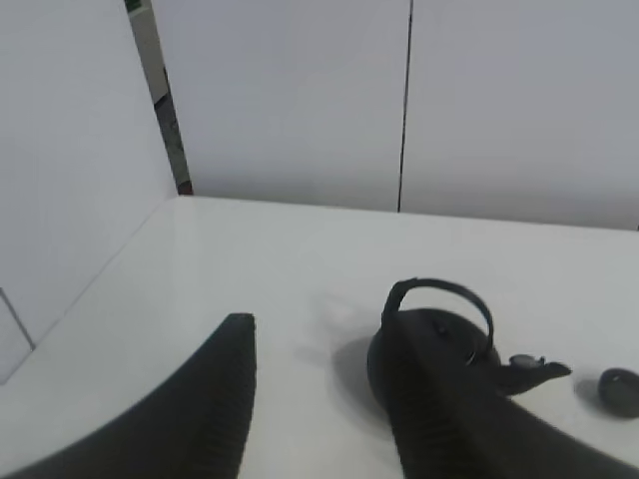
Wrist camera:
Question: i need the depth for the point at (458, 458)
Answer: 6.8cm

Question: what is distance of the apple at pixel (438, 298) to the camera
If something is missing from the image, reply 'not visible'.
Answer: not visible

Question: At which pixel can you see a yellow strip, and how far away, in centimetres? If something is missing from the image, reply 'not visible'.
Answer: not visible

Question: How far from the camera would you say the point at (388, 446) is?
Answer: 48.5cm

Question: Give the pixel coordinates of a side wall panel. If something is missing from the image, reply 'not visible'.
Answer: (70, 180)

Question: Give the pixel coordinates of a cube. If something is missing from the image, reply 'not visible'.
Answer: not visible

